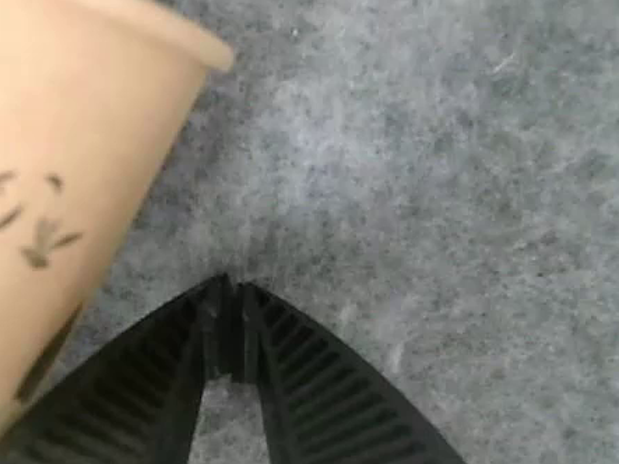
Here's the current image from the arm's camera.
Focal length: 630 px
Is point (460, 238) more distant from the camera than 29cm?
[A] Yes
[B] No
B
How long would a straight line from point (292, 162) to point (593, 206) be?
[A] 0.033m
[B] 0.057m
B
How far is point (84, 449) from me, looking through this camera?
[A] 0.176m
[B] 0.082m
B
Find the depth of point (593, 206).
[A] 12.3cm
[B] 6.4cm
A
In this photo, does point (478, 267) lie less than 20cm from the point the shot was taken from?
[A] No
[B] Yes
B
